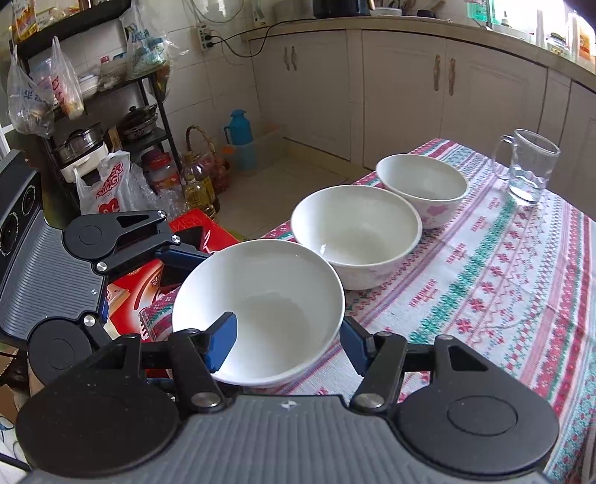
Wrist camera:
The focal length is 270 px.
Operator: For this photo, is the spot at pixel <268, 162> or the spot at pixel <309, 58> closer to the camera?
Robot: Should be the spot at pixel <309, 58>.
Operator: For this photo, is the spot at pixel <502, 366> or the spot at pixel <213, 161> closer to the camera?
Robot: Should be the spot at pixel <502, 366>.
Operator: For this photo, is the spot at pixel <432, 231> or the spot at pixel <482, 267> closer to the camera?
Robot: Should be the spot at pixel <482, 267>.
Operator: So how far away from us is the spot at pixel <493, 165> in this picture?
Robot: Close to 33.6 cm.
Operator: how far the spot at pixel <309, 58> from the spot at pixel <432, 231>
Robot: Looks like 126.4 cm.
